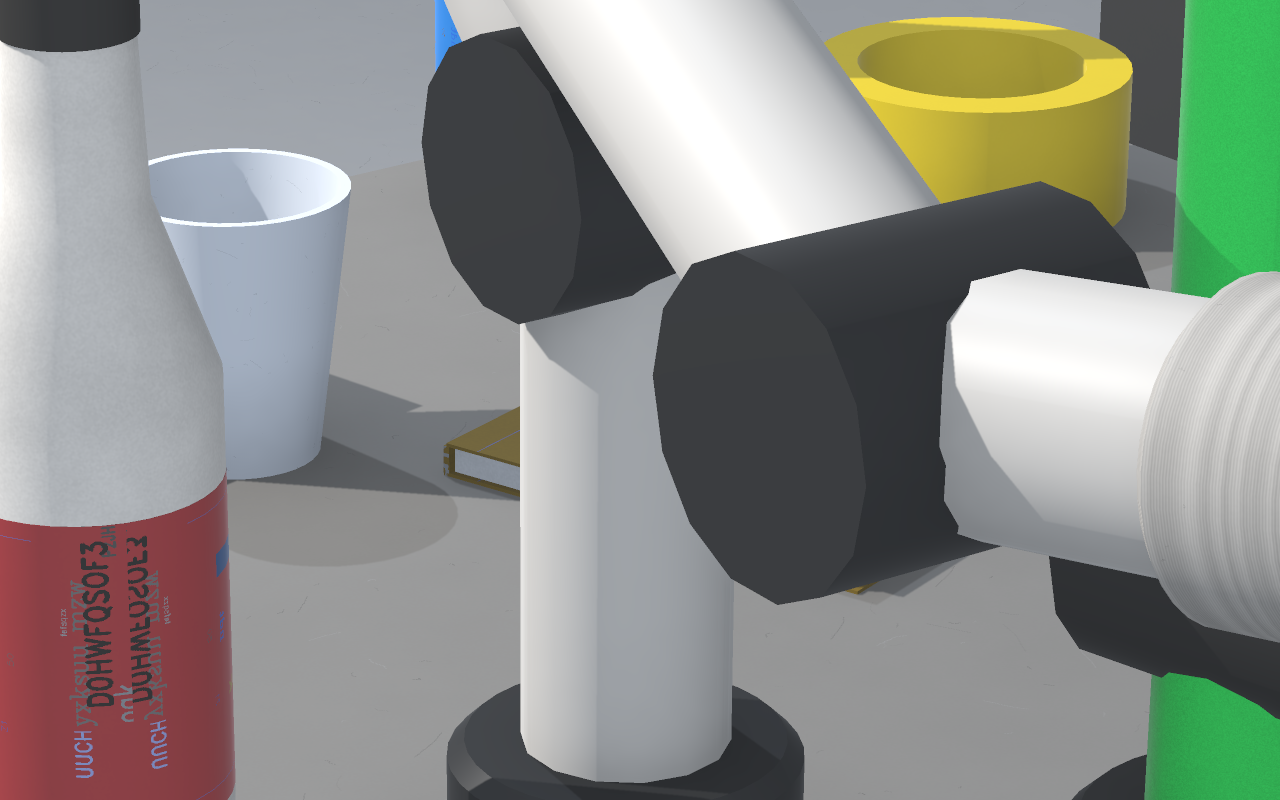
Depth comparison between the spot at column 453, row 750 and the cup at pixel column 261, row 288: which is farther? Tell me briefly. The cup at pixel column 261, row 288 is further away.
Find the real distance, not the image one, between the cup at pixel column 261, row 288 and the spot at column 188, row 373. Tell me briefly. Around 28.9 cm.
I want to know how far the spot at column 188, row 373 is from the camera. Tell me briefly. I'd estimate 91.6 cm.
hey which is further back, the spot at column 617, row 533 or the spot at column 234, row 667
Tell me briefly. The spot at column 234, row 667, by depth.
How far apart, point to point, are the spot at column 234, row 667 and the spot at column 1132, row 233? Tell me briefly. Approximately 43.0 cm.
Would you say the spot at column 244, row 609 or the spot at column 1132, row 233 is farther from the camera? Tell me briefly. The spot at column 1132, row 233 is deeper.
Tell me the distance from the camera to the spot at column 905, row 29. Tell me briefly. Somewhere near 147.7 cm.
